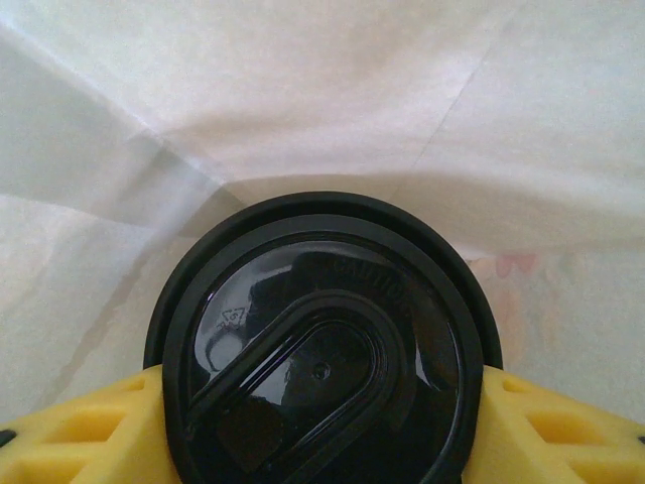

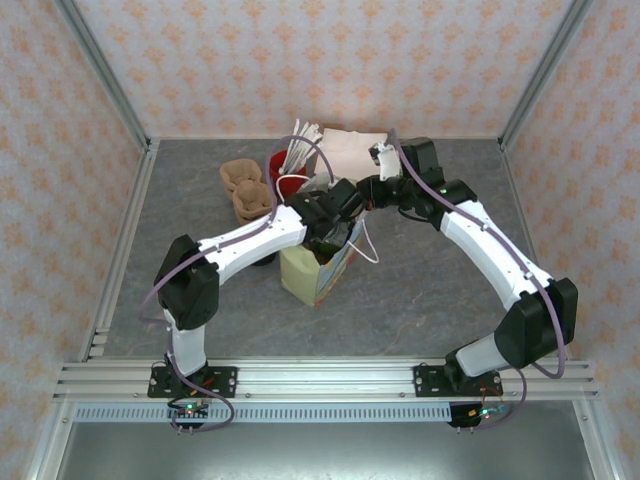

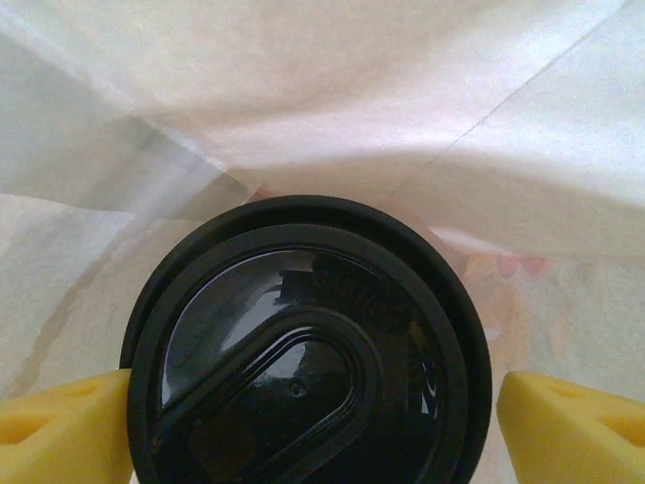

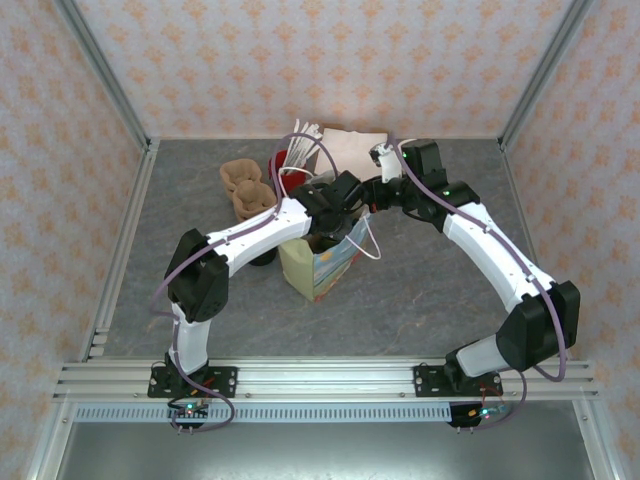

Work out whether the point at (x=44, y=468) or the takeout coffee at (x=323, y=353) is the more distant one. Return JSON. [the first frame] {"result": "takeout coffee at (x=323, y=353)"}
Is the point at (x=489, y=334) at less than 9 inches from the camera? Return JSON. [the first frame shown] {"result": true}
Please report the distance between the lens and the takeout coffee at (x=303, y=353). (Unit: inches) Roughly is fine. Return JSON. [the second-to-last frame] {"result_in": 3}
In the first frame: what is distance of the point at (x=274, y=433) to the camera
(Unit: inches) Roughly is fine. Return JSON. {"result_in": 3}
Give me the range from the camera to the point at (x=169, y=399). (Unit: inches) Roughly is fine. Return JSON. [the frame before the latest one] {"result_in": 3}
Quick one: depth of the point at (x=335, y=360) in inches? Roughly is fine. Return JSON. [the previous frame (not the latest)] {"result_in": 3}
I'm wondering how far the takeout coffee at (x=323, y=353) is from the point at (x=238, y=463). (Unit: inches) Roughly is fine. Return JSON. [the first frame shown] {"result_in": 1}
